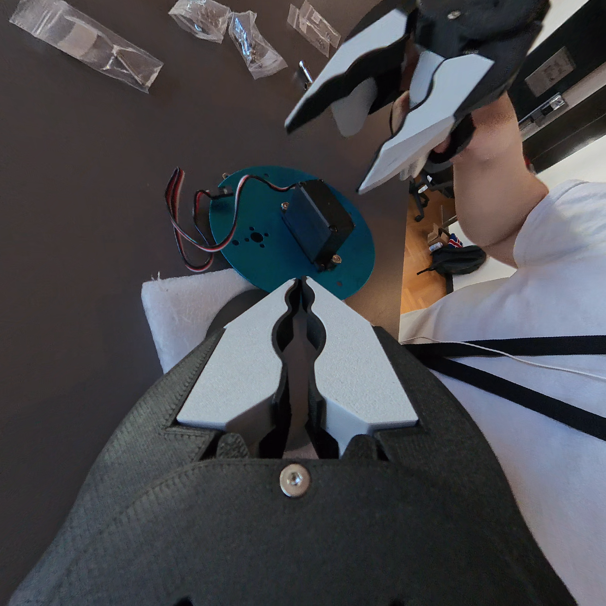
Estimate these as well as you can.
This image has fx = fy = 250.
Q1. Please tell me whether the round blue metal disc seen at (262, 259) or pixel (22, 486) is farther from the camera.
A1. round blue metal disc seen at (262, 259)

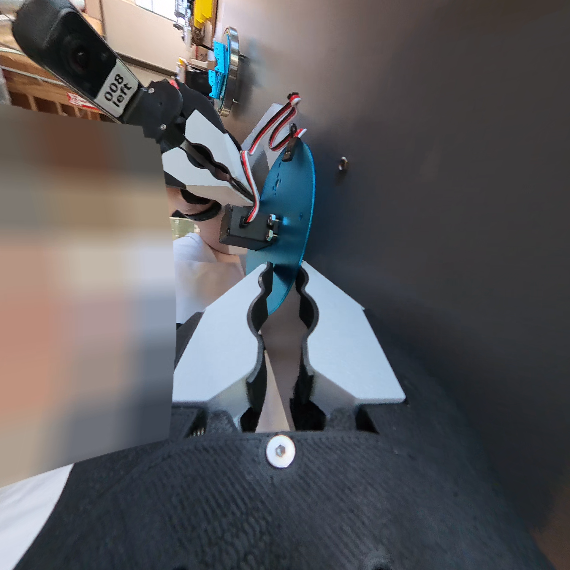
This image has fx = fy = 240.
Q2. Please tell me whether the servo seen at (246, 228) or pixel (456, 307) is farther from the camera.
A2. servo seen at (246, 228)

